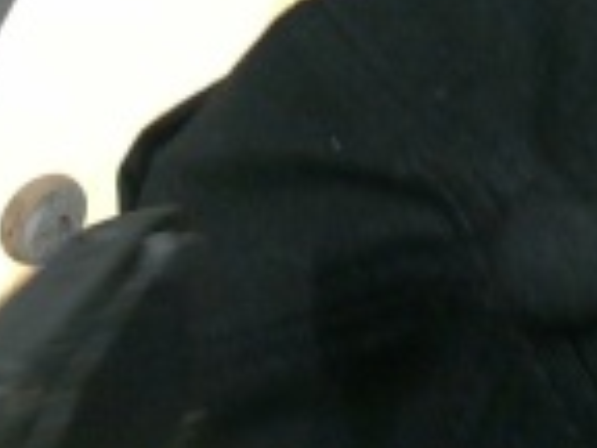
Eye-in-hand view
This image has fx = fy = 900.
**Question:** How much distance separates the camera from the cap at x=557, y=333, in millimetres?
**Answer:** 114 millimetres

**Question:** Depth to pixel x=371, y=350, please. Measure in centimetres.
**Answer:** 13 centimetres

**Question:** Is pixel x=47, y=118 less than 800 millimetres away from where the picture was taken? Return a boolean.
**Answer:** True

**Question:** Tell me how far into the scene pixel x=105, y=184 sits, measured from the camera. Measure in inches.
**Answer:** 19 inches

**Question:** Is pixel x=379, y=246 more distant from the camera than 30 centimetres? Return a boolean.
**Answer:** False

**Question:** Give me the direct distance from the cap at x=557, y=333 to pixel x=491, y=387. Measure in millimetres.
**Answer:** 12 millimetres

